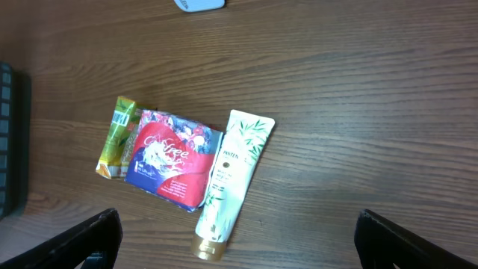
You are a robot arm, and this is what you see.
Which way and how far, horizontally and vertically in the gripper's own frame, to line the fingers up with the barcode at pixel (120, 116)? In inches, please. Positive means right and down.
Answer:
(-7.3, 2.5)
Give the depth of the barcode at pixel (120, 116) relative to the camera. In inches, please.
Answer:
15.1
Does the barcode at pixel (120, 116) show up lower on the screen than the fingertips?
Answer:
no
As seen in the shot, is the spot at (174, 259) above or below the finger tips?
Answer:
below
